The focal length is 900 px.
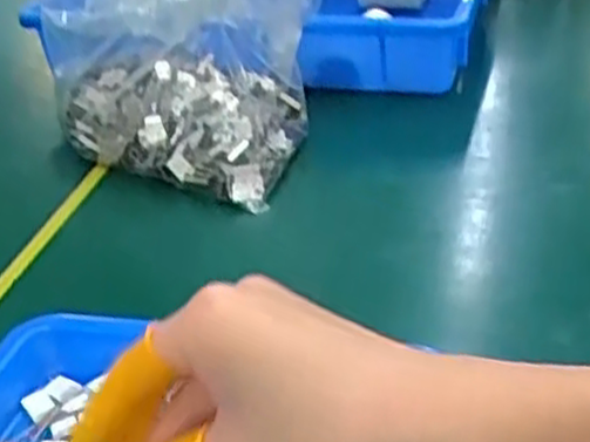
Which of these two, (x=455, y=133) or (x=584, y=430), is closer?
(x=584, y=430)

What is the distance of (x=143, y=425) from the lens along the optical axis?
0.313 meters

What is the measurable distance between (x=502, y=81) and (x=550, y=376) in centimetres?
43.9

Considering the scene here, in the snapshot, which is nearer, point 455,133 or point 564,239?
point 564,239

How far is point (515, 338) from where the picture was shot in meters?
0.454

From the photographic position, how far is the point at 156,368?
0.302 m

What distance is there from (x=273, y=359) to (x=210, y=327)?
0.023m

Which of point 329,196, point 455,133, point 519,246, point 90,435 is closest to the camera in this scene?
point 90,435

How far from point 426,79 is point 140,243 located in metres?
0.250

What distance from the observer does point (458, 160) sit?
0.617 meters

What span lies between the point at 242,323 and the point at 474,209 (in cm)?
28.6

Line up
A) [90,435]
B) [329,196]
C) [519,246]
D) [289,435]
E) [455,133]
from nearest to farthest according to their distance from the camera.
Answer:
[289,435], [90,435], [519,246], [329,196], [455,133]

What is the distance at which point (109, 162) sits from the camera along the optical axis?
24.72 inches

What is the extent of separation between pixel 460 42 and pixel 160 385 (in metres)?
0.442

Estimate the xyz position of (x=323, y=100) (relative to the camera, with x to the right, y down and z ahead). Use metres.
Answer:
(0.022, -0.092, 0.682)

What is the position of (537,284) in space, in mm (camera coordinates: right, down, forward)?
(131, 34, 473)

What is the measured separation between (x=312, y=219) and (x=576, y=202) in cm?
16.4

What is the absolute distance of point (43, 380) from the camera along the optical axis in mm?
442

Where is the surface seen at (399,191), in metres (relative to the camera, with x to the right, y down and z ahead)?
(0.069, -0.019, 0.586)

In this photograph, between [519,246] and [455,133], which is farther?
[455,133]

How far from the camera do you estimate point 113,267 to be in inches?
24.62

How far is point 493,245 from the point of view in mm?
506

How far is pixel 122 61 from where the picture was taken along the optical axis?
0.692 metres
